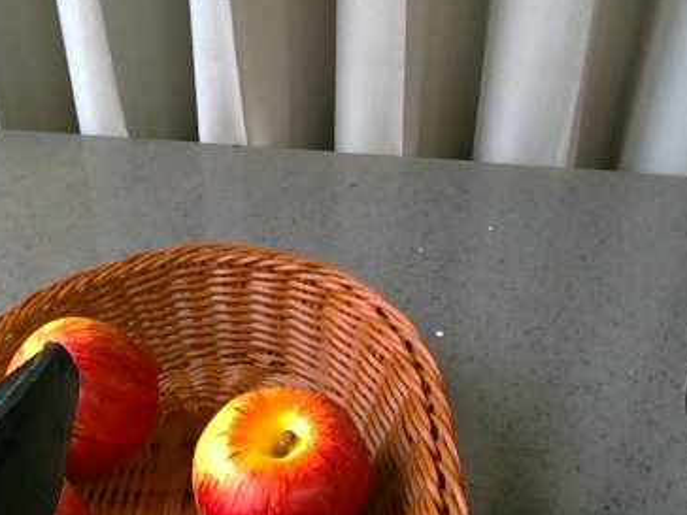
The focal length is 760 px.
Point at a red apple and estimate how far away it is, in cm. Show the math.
Position in the image: (280, 470)
Edges: (195, 449), (363, 505)
Size in pixels = √((363 - 195)² + (505 - 449)²) = 177 px
Real size ≈ 7.1 cm
Depth = focal length × real size / size in pixels = 760 × 7.1 / 177 = 30.5 cm
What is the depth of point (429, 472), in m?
0.300
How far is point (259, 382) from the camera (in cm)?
42.4
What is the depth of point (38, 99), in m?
0.771
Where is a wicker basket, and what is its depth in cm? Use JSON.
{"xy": [234, 319], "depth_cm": 43.6}
